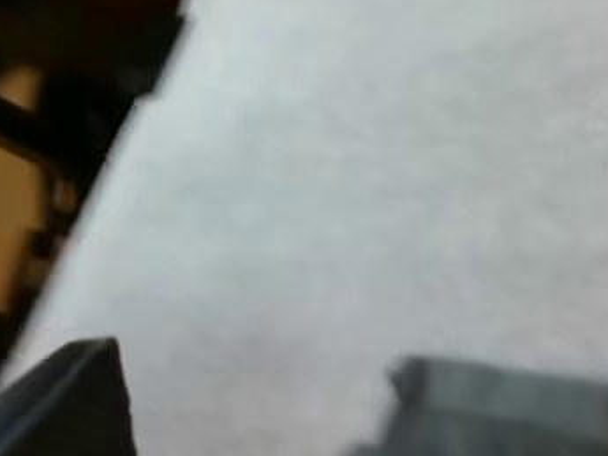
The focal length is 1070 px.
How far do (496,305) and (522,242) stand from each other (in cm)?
2.6

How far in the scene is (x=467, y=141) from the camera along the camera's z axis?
44.6 cm

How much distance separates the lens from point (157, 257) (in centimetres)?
60.2

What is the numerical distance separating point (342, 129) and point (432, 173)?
8.2 cm

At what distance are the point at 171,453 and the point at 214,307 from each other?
0.073m

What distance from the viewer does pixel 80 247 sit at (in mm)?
680

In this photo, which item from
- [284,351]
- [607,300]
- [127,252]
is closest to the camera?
[607,300]

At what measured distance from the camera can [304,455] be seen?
1.428ft

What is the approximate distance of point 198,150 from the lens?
0.628m

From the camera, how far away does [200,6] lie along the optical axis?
72.2cm

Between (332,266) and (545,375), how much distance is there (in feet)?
0.463

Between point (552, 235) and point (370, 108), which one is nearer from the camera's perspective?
point (552, 235)

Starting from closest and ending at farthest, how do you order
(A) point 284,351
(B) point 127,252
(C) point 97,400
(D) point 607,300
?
1. (C) point 97,400
2. (D) point 607,300
3. (A) point 284,351
4. (B) point 127,252

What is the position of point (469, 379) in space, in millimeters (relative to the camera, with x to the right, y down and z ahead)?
(59, 55, 385)

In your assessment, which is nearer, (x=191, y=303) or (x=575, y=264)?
(x=575, y=264)

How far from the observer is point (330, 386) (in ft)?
1.450

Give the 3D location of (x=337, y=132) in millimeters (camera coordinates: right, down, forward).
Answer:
(16, -47, 525)

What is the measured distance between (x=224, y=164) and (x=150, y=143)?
97mm

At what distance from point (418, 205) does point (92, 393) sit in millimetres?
360

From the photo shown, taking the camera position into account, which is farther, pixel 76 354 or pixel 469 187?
pixel 469 187

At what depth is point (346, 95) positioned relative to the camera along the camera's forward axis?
0.534 m

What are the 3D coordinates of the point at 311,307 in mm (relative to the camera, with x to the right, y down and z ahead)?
(3, 35, 476)

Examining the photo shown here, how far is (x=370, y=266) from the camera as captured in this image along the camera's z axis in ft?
1.501
